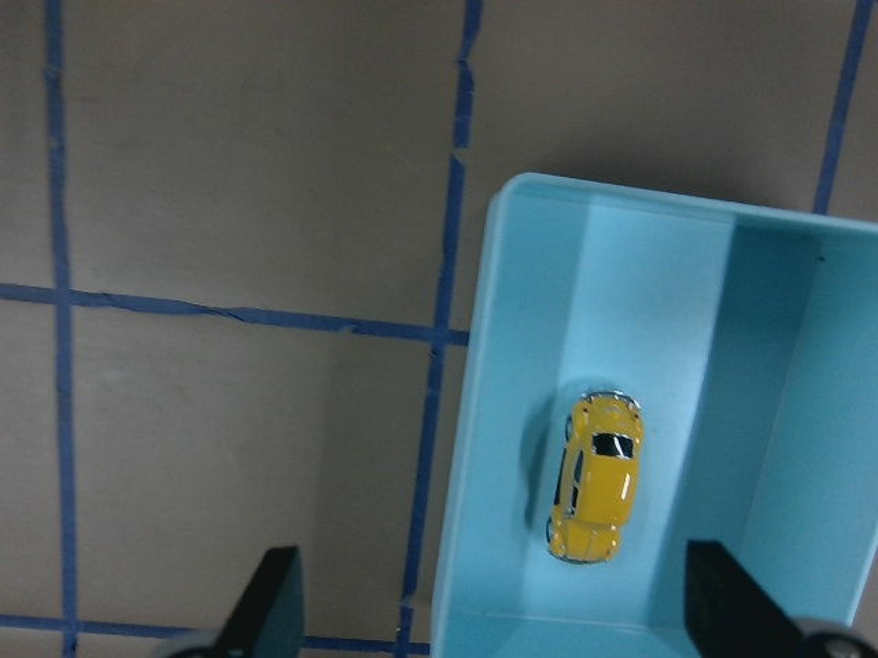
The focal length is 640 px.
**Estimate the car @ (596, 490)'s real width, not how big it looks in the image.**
5 centimetres.

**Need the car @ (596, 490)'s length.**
12 centimetres.

